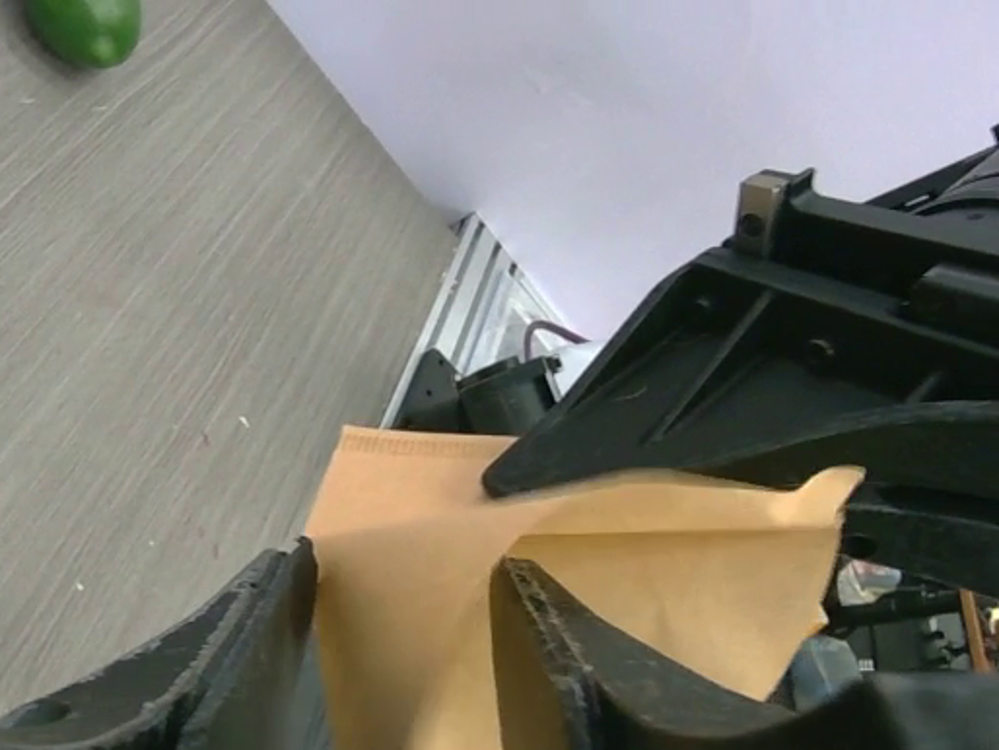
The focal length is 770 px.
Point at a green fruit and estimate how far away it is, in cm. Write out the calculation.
Pixel: (92, 34)
Edge pixels: (35, 34), (138, 34)
Apparent span = 138 − 35 = 103 px
Physical span ≈ 6.0 cm
Depth = focal length × physical span ÷ apparent span = 770 × 6.0 ÷ 103 = 44.9 cm
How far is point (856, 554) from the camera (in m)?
0.17
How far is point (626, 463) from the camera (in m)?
0.16
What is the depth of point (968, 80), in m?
0.60
